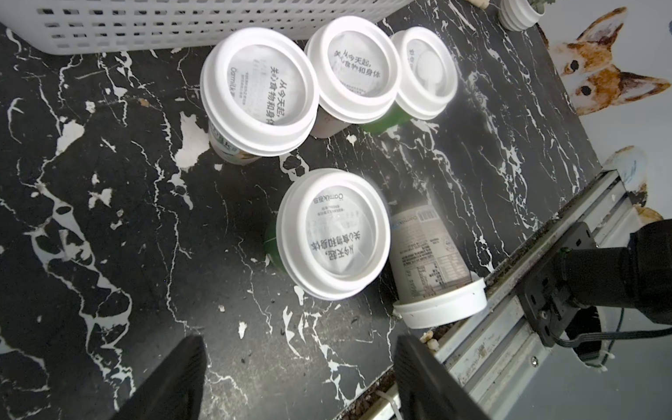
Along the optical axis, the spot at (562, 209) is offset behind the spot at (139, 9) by 33 centimetres.
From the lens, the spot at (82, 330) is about 16 centimetres away.
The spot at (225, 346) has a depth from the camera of 20 centimetres.
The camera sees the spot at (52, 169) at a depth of 16 centimetres.
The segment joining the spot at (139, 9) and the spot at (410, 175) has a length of 26 centimetres.
